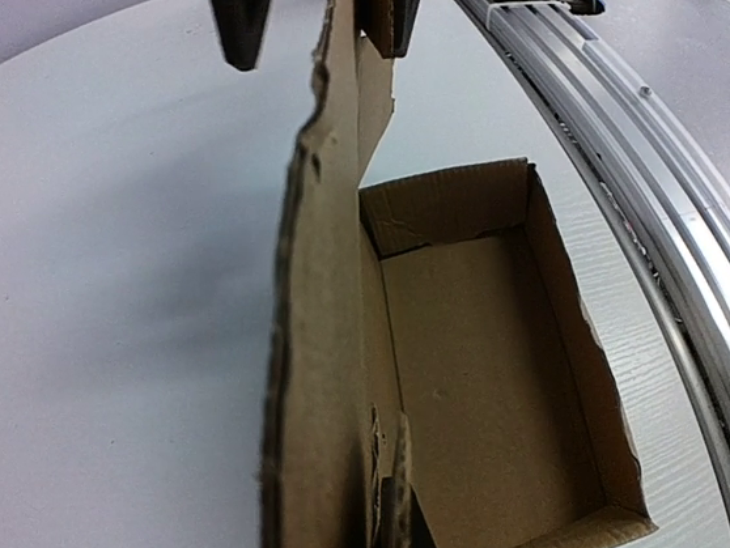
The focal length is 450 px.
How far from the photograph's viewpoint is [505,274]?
238 mm

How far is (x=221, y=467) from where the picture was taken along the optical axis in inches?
8.10

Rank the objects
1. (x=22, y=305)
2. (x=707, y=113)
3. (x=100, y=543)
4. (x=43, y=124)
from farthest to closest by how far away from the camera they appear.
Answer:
1. (x=43, y=124)
2. (x=707, y=113)
3. (x=22, y=305)
4. (x=100, y=543)

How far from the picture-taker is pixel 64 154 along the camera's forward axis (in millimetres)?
344

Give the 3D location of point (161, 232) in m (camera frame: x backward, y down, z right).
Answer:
(-0.285, -0.029, -0.140)

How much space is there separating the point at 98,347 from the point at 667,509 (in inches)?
13.41

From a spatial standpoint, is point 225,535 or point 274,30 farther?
point 274,30

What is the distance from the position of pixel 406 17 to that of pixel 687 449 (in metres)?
0.249

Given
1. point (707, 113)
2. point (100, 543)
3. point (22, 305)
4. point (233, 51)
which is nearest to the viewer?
point (233, 51)

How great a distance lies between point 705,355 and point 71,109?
0.591 meters

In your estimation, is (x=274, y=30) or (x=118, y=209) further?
(x=274, y=30)

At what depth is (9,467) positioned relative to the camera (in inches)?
8.03

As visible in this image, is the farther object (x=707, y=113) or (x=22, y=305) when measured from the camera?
(x=707, y=113)

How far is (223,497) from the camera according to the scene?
0.198 m

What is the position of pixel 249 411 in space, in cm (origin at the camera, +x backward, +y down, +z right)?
(-22.0, 7.2, -6.0)

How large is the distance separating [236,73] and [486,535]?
403mm

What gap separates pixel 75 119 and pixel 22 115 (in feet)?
0.381

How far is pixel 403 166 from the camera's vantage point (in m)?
0.297

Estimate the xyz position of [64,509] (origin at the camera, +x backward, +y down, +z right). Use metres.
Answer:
(-0.192, 0.136, -0.174)

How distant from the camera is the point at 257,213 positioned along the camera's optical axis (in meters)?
0.285

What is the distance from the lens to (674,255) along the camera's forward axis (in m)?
0.239

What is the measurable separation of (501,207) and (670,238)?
125 mm

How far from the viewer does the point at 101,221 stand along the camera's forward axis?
29.6cm
